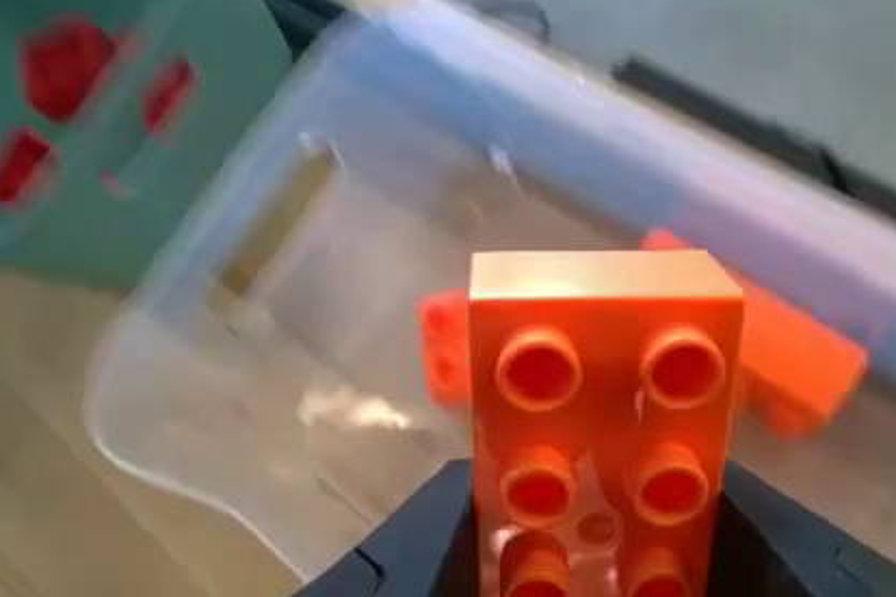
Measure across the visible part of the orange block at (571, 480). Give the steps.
True size ≈ 3.0 cm
Edge pixels: (475, 480), (721, 480)
Apparent size = 721 - 475 = 246 px
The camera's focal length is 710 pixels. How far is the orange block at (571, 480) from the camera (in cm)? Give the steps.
Depth = focal length · true size / apparent size = 710 · 3.0 / 246 = 8.7 cm
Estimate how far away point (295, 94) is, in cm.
18.3
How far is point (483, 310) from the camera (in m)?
0.077
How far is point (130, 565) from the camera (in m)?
0.257
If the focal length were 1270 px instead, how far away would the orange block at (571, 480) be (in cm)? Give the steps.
Depth = focal length · true size / apparent size = 1270 · 3.0 / 246 = 15.5 cm
